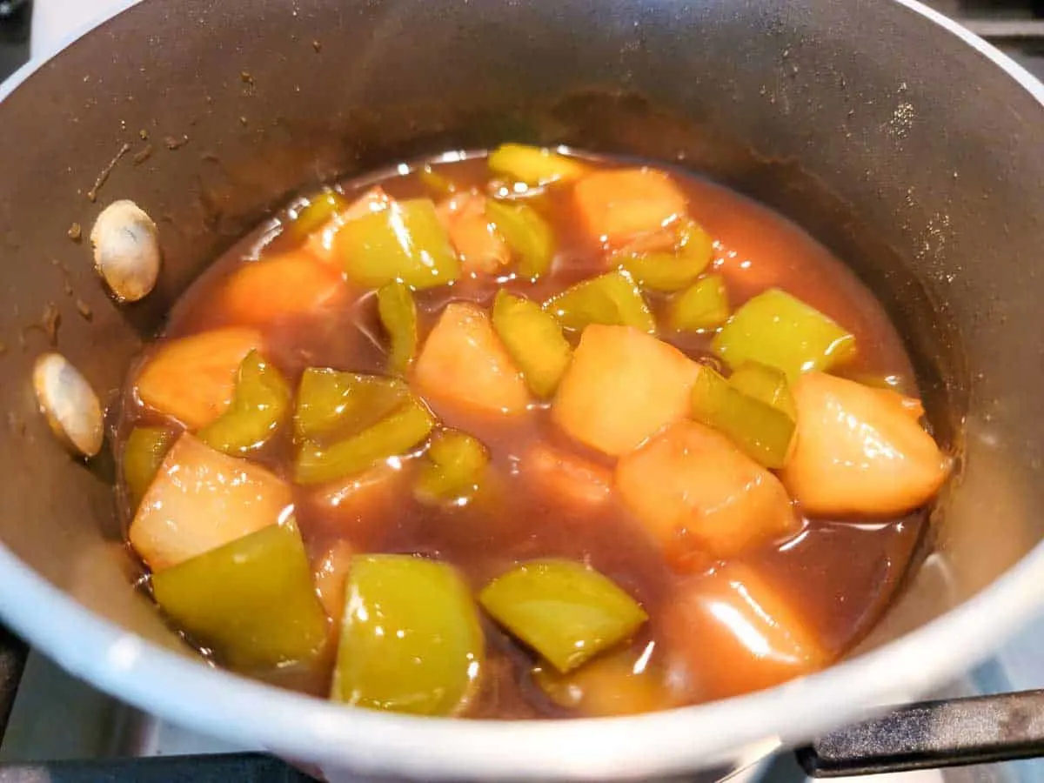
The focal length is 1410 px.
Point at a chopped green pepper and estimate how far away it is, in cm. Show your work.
Location: (249, 599)
Edge pixels: (152, 583), (324, 614)
Span in pixels = √((324 − 152)² + (614 − 583)²) = 175 px
Physical span ≈ 3.4 cm
Distance = focal length × physical span / span in pixels = 1410 × 3.4 / 175 = 27.4 cm
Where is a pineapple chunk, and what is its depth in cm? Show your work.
Location: (701, 496)
Edge pixels: (618, 465), (795, 529)
Span in pixels = √((795 − 618)² + (529 − 465)²) = 188 px
Physical span ≈ 4.0 cm
Distance = focal length × physical span / span in pixels = 1410 × 4.0 / 188 = 30.0 cm
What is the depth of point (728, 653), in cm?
28.5
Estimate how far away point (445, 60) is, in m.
0.375
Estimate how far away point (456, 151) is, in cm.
40.3
